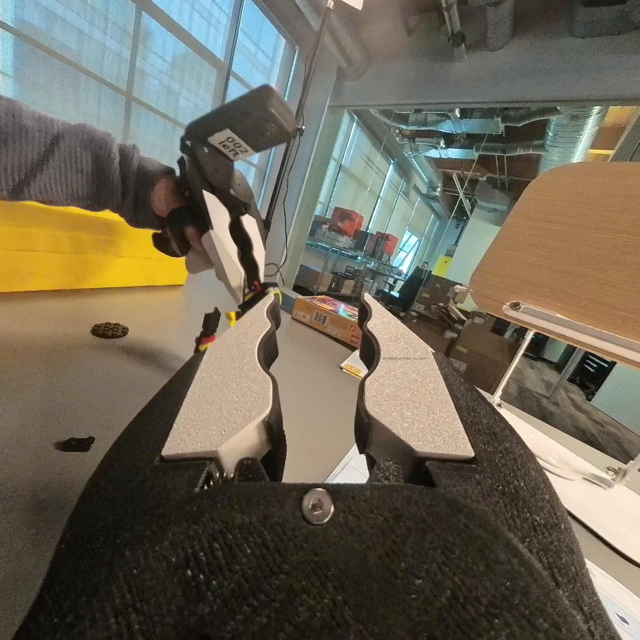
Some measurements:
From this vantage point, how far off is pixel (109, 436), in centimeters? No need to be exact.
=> 18 cm
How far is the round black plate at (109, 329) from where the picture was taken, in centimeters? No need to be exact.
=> 29 cm
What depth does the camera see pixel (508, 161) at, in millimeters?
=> 4298 mm
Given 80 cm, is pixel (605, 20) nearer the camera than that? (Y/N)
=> N
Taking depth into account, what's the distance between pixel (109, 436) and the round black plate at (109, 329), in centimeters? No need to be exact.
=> 16 cm
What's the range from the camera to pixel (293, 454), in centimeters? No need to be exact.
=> 22 cm
